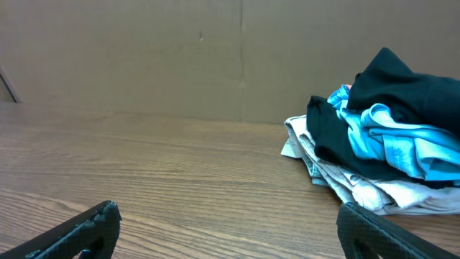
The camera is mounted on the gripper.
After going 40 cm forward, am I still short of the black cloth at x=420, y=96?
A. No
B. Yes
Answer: A.
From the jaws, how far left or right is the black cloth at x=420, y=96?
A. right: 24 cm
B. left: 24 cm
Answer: A.
